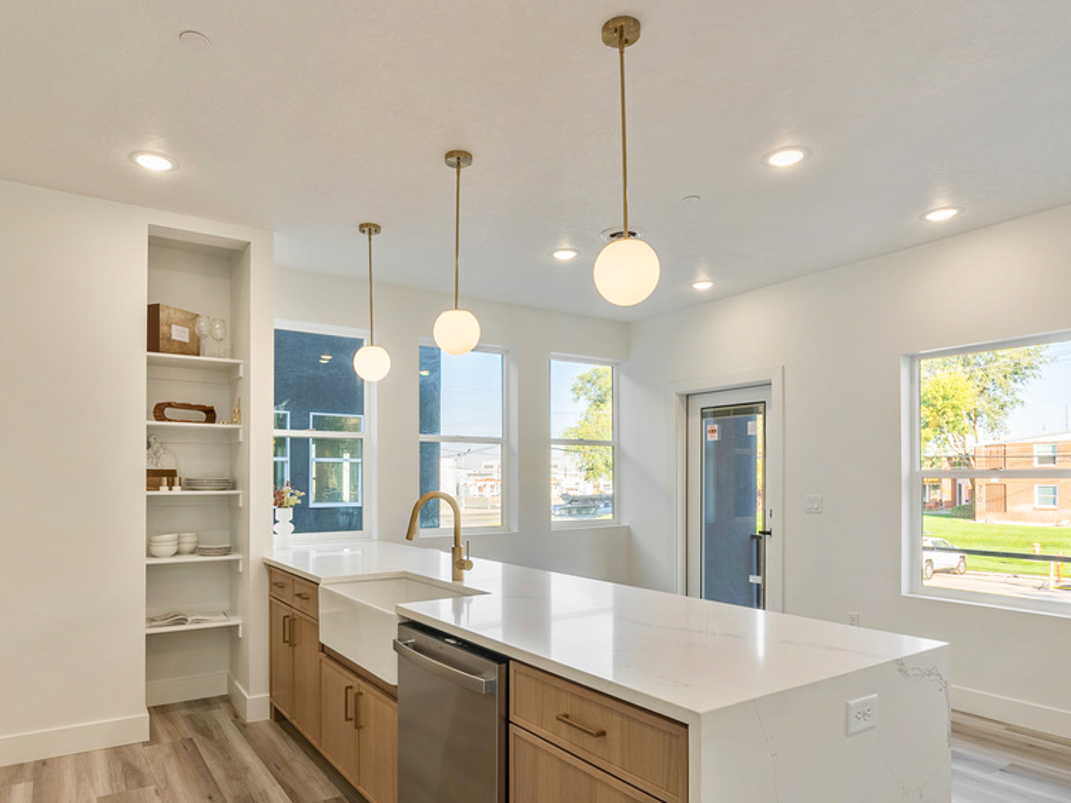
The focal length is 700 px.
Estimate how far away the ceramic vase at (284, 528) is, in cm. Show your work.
Edge pixels: (284, 507), (283, 548)
Real size ~ 26.4 cm
Apparent size = sqrt((284 - 283)**2 + (548 - 507)**2) = 41 px
Distance from the camera = focal length * real size / apparent size = 700 * 26.4 / 41 = 450.7 cm
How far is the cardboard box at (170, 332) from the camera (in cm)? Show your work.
Edge pixels: (147, 336), (199, 337)
Real size ~ 27.1 cm
Apparent size = sqrt((199 - 147)**2 + (337 - 336)**2) = 52 px
Distance from the camera = focal length * real size / apparent size = 700 * 27.1 / 52 = 364.8 cm
